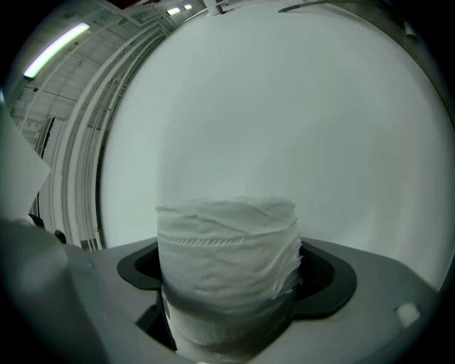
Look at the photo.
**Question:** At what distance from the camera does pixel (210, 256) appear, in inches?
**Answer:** It's about 2.4 in away.

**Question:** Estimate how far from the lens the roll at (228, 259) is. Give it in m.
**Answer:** Its depth is about 0.060 m.

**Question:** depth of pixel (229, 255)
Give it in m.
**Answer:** Close to 0.061 m.

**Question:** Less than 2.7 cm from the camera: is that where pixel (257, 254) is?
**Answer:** No.

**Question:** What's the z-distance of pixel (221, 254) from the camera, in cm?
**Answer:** 6.1 cm from the camera.

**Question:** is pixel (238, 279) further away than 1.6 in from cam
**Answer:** Yes.

